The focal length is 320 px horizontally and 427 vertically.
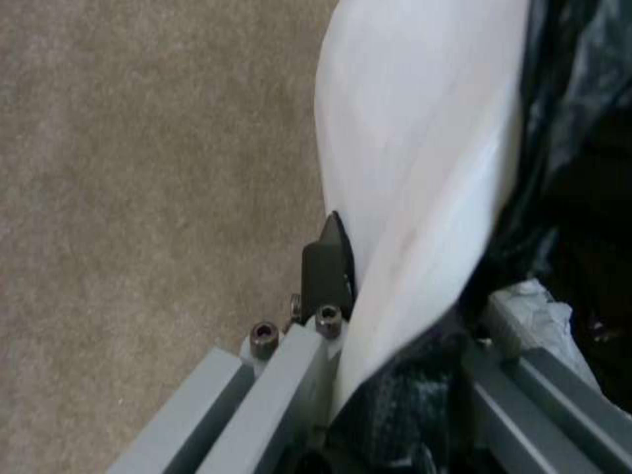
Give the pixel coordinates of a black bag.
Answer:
(573, 131)

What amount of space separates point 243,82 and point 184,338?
0.741 feet

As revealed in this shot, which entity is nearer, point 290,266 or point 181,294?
point 181,294

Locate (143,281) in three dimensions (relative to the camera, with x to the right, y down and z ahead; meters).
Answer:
(-0.178, 0.036, 0.332)

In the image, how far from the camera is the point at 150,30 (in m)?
0.34

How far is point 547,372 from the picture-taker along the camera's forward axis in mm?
80

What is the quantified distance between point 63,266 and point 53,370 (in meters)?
0.07

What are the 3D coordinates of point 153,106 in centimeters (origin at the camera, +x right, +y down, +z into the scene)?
(-17.2, -10.3, 34.0)

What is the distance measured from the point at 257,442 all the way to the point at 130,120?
0.34m

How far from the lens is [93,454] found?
1.021 feet

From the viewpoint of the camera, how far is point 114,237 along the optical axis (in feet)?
1.06

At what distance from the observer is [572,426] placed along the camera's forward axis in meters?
0.07

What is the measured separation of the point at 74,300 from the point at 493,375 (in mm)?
362

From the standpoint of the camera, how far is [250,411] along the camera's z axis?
71mm

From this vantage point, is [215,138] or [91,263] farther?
[215,138]

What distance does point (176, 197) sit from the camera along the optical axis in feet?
1.14

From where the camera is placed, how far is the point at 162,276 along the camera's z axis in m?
0.34

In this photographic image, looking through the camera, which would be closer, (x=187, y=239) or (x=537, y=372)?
(x=537, y=372)
